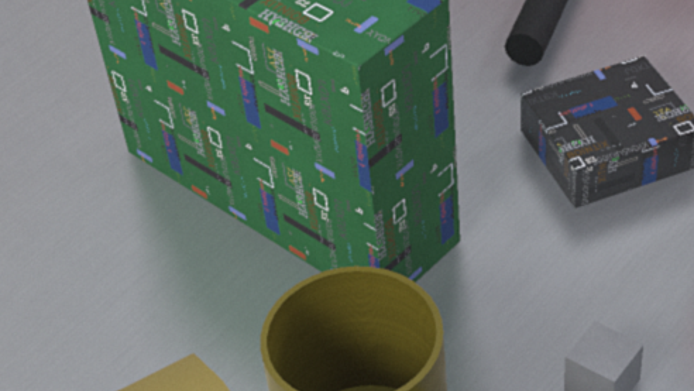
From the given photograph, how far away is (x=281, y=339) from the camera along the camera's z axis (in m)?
0.65

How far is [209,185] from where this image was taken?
0.80m

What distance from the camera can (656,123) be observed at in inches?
30.79

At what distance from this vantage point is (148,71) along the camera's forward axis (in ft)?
2.52

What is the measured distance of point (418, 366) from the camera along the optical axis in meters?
0.67

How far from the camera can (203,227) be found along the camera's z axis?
79.9cm

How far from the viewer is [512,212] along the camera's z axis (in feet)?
2.58
